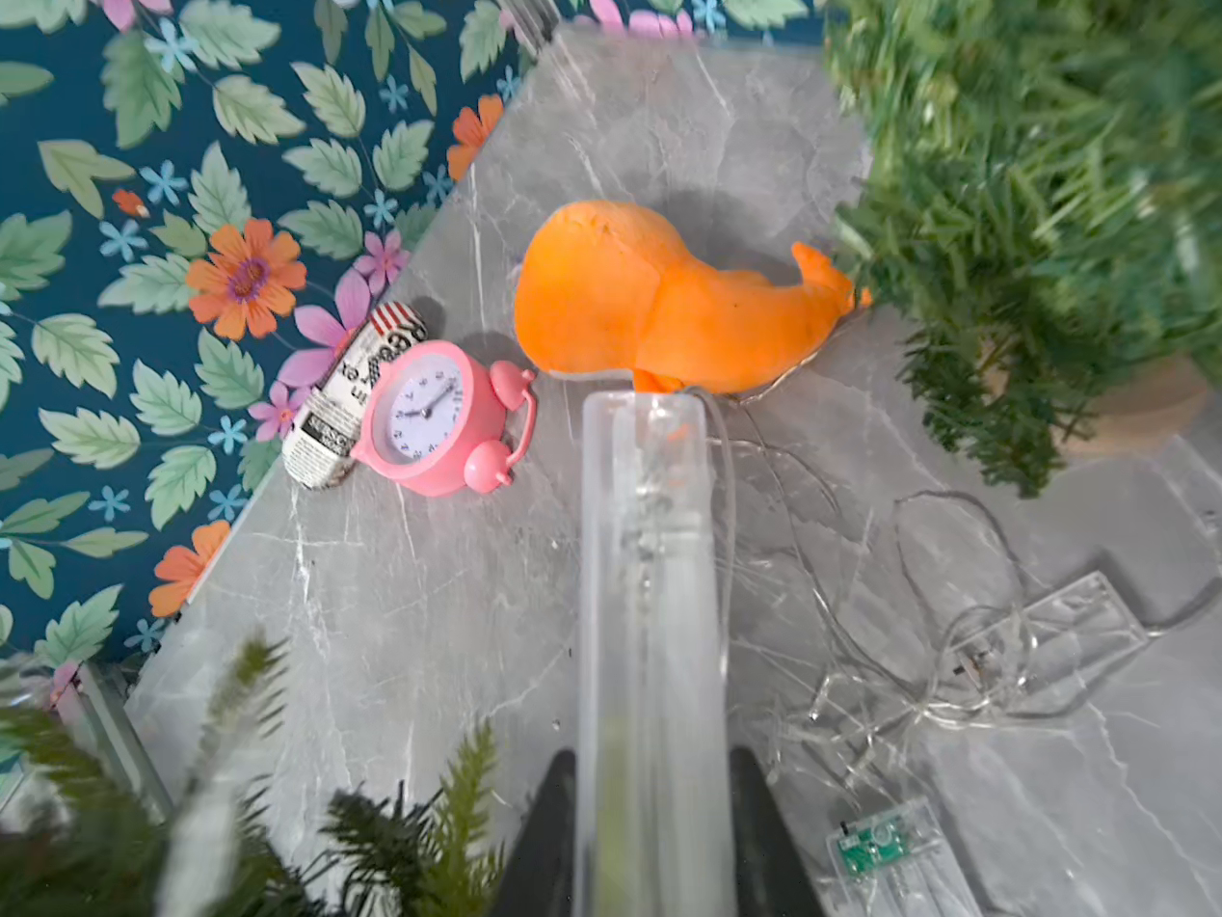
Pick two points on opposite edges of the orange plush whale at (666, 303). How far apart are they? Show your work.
Physical size ≈ 19.6 cm
Edge pixels: (520, 276), (828, 333)
Size in the image = √((828 - 520)² + (333 - 276)²) = 313 px
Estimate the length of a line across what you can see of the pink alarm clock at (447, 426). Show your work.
Physical size ≈ 9.9 cm
Edge pixels: (424, 493), (471, 358)
Size in the image = √((471 - 424)² + (493 - 358)²) = 143 px
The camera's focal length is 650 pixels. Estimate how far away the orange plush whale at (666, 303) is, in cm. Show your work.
Distance from the camera = focal length × physical size / size in the image = 650 × 19.6 / 313 = 40.7 cm
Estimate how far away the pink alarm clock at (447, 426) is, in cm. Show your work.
Distance from the camera = focal length × physical size / size in the image = 650 × 9.9 / 143 = 45.0 cm
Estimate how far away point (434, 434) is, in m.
0.48
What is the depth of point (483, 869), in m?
0.07
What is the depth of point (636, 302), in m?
0.39
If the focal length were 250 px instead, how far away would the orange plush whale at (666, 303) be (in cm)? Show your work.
Distance from the camera = focal length × physical size / size in the image = 250 × 19.6 / 313 = 15.7 cm
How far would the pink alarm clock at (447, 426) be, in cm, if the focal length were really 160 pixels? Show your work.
Distance from the camera = focal length × physical size / size in the image = 160 × 9.9 / 143 = 11.1 cm
